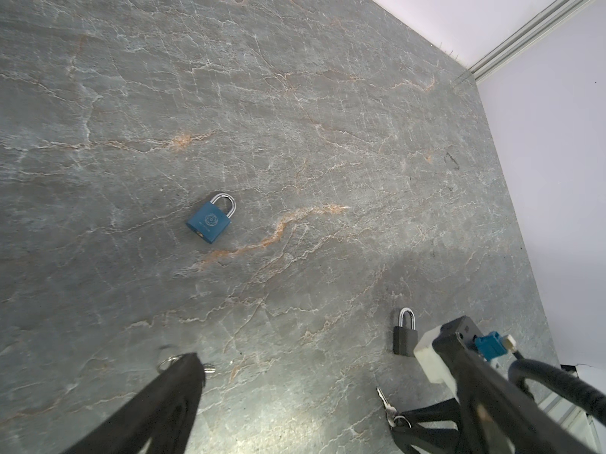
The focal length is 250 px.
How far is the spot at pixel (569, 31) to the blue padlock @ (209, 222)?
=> 84.4cm.
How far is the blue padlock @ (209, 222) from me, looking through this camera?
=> 21.7cm.
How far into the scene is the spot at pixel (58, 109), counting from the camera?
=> 19.9cm.
